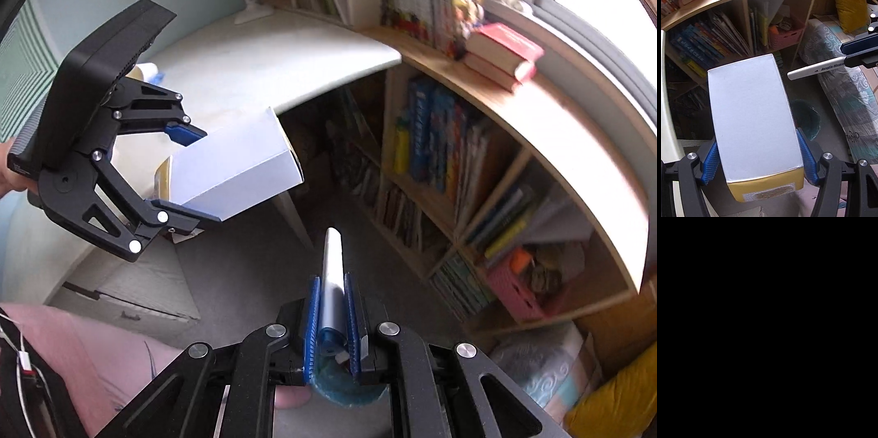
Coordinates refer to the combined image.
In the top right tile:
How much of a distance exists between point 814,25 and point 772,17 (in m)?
0.31

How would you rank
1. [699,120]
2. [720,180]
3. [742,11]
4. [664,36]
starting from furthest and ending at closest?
1. [699,120]
2. [720,180]
3. [742,11]
4. [664,36]

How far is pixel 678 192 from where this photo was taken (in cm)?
12.7

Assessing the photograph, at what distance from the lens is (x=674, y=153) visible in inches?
5.55

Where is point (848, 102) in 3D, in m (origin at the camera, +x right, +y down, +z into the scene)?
(0.446, -0.030, 0.637)

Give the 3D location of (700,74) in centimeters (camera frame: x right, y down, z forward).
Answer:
(-31.7, -15.5, 52.5)

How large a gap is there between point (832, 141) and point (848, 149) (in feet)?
0.57

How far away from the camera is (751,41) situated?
472 mm

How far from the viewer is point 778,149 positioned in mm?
88

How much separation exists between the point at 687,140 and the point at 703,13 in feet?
1.53

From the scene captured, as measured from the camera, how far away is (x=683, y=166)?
0.06 metres

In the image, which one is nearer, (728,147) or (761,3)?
(728,147)

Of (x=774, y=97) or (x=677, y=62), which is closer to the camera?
(x=774, y=97)

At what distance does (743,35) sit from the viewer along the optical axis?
453 millimetres

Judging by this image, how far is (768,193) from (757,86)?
0.09m

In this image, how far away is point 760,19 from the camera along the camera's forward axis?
40.0cm

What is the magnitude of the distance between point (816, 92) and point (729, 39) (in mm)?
764

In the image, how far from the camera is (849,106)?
25.26 inches

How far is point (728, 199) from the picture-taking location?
744 mm

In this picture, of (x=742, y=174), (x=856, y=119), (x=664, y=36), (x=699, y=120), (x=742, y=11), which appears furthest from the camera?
(x=699, y=120)

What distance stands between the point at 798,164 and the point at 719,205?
3.349ft

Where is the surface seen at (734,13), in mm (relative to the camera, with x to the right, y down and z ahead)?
(-128, -358, 381)
